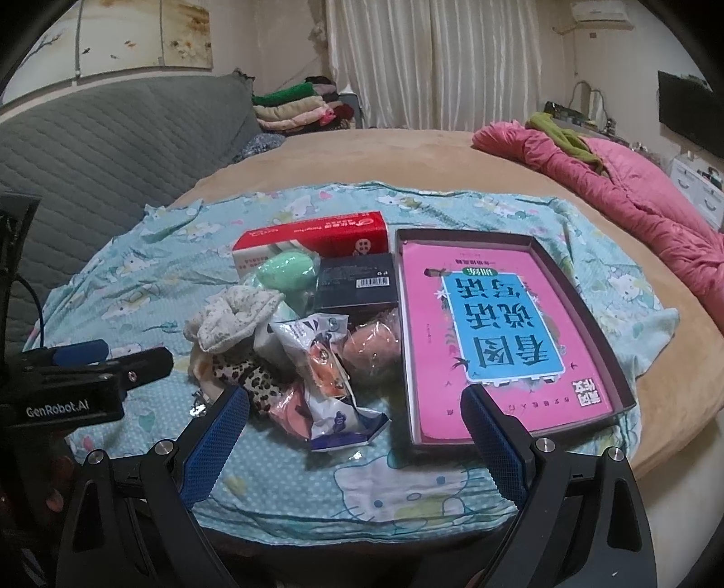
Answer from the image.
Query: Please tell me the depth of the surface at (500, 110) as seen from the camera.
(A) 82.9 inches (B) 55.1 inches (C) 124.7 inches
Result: (A) 82.9 inches
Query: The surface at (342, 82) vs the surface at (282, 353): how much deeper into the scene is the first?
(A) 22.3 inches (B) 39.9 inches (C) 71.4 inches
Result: (C) 71.4 inches
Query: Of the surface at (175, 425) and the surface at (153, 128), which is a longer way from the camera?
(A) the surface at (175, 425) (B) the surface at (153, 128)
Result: (B) the surface at (153, 128)
